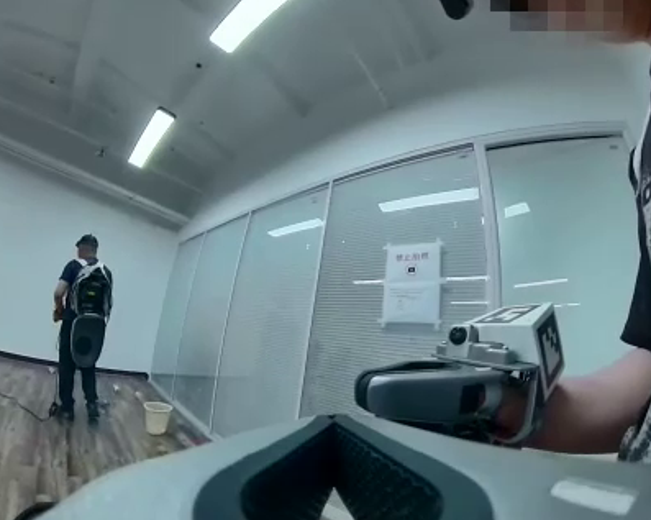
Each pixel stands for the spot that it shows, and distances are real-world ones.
The estimated distance from the spot at (478, 112) to the spot at (159, 166) is 408 cm.
The Euclidean distance from the spot at (361, 115) to the spot at (304, 258) measures 140 cm.
The z-distance from the camera to the spot at (361, 115) is 213 cm.
When the spot at (228, 287) and the spot at (159, 166) are compared by distance to the camera, the closer is the spot at (228, 287).
The depth at the spot at (322, 312) is 163 cm.
Of the spot at (423, 291) and the spot at (304, 258), the one nearer the lens is the spot at (423, 291).
The photo places the spot at (478, 112) at a depth of 145 cm.
